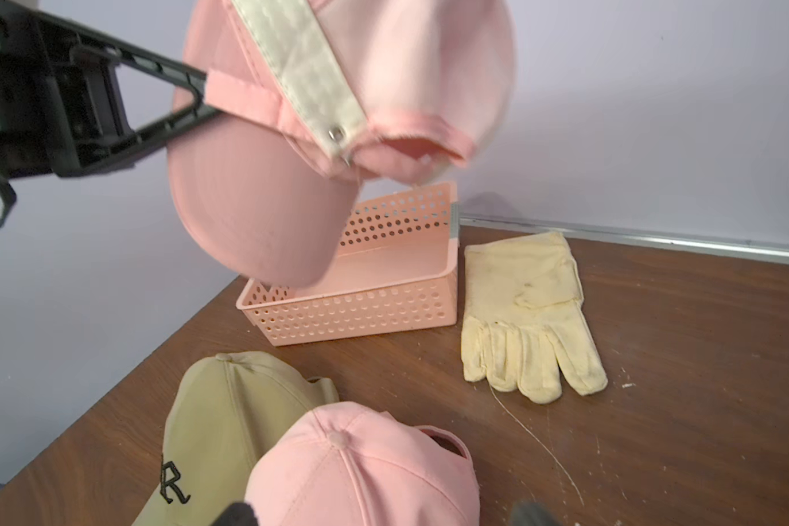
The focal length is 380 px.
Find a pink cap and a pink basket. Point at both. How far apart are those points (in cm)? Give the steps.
Pink cap: at (356, 58), depth ≈ 18.5 cm
Pink basket: at (387, 287), depth ≈ 44.6 cm
Difference in the image plane ≈ 9.8 cm
Depth difference = 44.6 − 18.5 = 26.1 cm
Straight-line distance = √(difference in the image plane² + depth difference²) = √(9.8² + 26.1²) = 27.9 cm
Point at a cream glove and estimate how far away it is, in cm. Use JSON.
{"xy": [525, 330], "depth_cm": 42.7}
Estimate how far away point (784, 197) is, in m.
0.37
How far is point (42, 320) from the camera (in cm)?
58.0
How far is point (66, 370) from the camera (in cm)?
62.3
